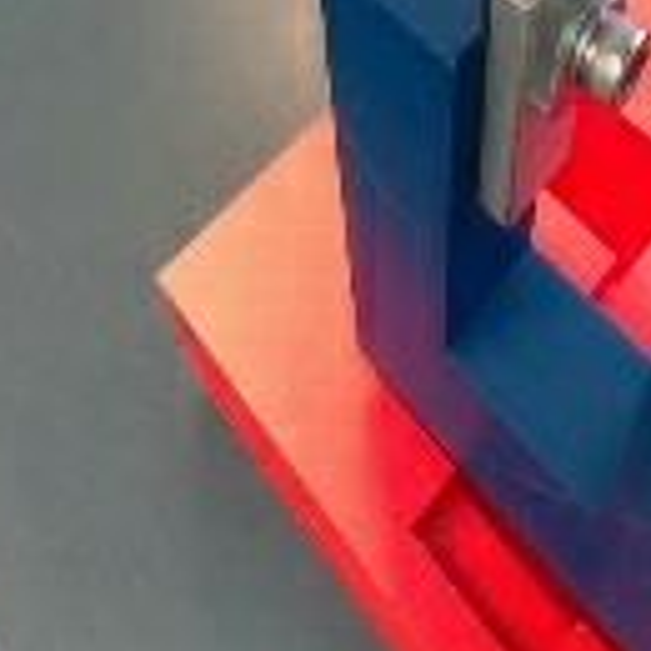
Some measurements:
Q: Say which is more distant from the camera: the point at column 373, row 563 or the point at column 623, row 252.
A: the point at column 623, row 252
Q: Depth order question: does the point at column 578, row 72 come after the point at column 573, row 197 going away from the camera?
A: no
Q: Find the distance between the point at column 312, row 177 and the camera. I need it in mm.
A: ~244 millimeters
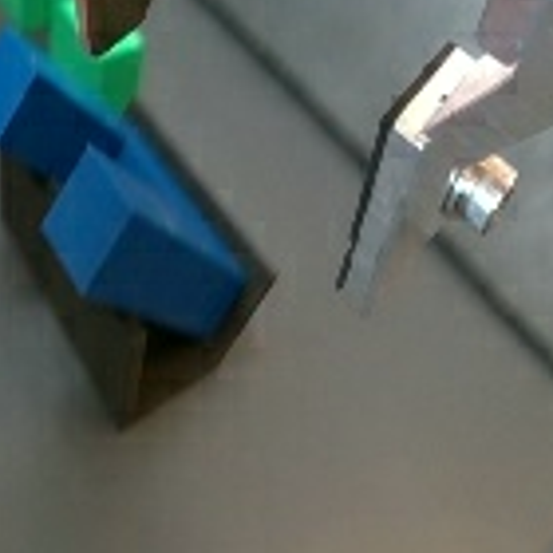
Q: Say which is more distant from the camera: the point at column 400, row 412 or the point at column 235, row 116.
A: the point at column 235, row 116
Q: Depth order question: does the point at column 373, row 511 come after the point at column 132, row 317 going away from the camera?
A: yes
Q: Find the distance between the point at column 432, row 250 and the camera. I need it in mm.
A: ~409 millimeters
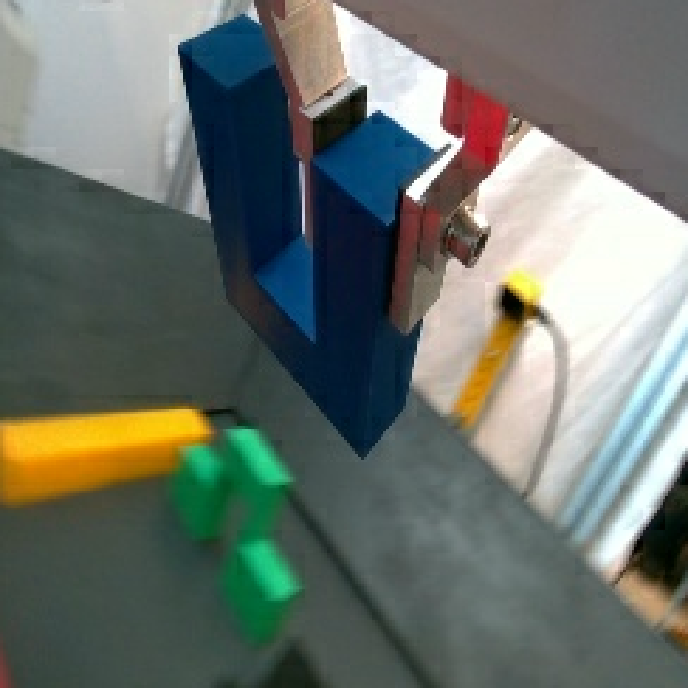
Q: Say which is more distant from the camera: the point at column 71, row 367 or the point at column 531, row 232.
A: the point at column 531, row 232
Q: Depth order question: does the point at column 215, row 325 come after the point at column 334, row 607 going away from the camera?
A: yes
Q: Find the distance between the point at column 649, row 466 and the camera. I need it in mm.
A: ~526 millimeters
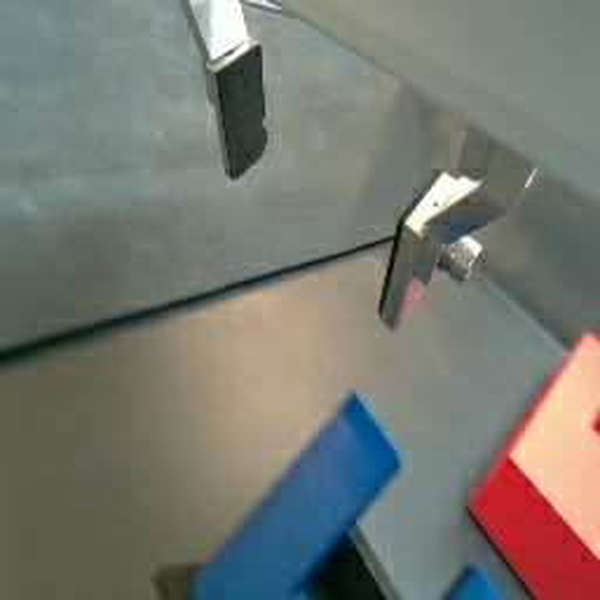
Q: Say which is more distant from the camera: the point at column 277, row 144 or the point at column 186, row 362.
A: the point at column 277, row 144
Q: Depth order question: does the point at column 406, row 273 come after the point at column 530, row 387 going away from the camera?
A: no
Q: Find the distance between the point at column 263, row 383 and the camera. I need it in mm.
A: ~281 millimeters
